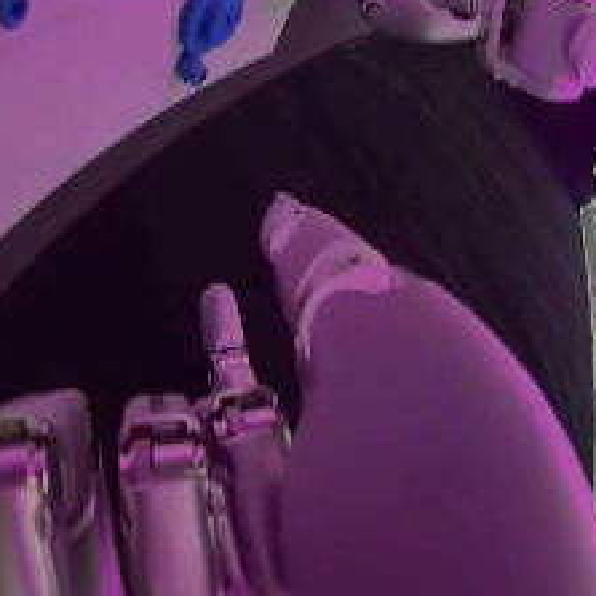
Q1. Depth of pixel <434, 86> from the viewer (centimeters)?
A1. I'd say 154.7 cm.

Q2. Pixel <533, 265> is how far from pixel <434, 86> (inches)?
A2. ~31.9 in

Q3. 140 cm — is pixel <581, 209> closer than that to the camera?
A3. no

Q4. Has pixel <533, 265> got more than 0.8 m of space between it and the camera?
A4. yes

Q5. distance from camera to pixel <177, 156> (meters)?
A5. Maybe 0.382 m.

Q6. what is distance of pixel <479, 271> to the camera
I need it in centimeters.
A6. About 118.1 cm.

